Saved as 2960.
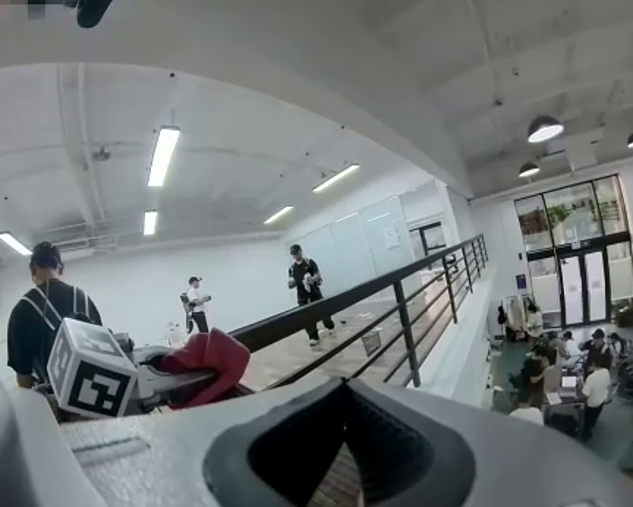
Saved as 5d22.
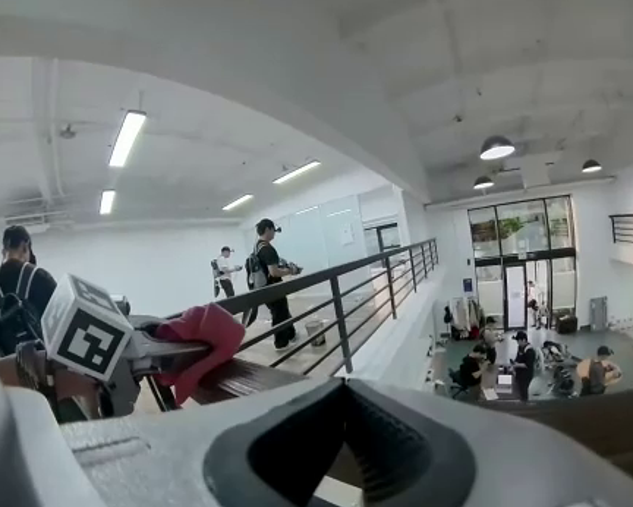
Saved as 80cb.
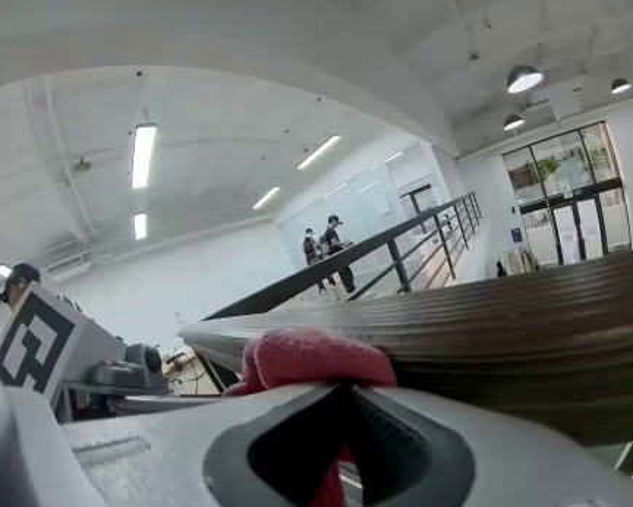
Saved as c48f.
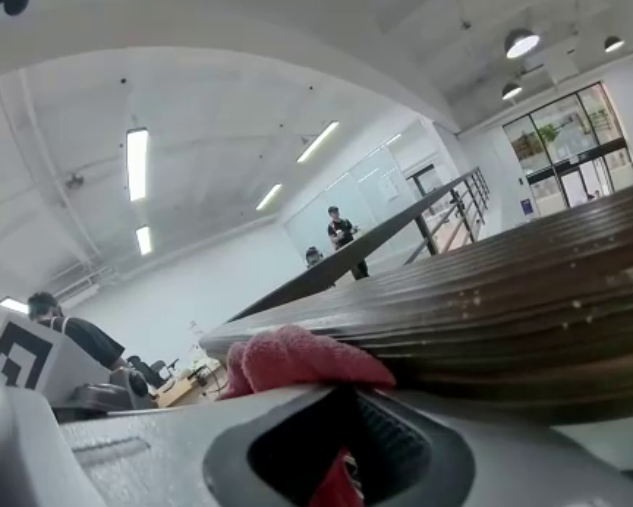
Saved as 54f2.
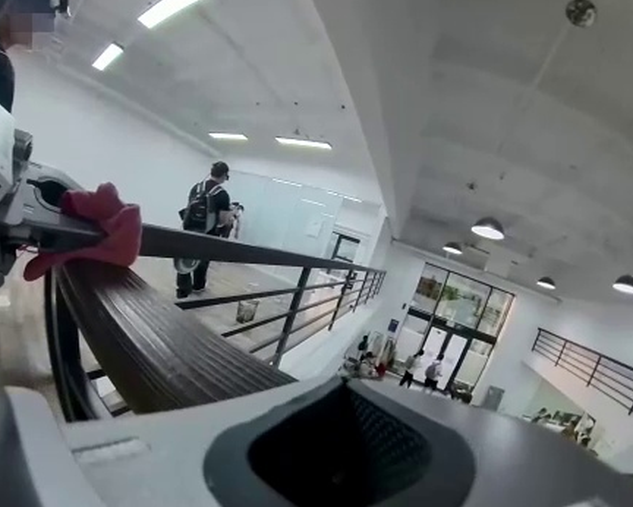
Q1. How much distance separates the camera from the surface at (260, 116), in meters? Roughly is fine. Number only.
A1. 4.9

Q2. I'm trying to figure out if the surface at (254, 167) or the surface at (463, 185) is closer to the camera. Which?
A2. surface at (463, 185)

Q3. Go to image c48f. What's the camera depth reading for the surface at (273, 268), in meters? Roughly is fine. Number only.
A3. 6.7

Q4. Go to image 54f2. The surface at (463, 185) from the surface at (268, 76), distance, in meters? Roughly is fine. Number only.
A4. 4.5

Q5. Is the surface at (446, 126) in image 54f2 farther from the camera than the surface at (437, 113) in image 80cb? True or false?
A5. False

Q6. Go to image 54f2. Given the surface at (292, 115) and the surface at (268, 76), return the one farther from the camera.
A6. surface at (292, 115)

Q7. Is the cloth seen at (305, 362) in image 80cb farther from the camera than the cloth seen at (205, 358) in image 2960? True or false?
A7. False

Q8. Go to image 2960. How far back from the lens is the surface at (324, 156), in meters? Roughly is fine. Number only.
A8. 4.7

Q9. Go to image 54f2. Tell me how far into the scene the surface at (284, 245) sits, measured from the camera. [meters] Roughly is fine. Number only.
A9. 5.2

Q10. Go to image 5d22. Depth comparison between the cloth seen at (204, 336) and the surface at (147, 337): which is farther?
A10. cloth seen at (204, 336)

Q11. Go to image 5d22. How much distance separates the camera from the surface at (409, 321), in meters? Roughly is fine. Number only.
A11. 2.4

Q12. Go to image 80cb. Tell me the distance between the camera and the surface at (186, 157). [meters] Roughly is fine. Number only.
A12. 3.8

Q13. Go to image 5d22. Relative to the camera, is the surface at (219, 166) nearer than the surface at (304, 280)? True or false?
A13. False

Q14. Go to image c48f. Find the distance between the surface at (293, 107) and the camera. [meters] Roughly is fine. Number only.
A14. 3.8

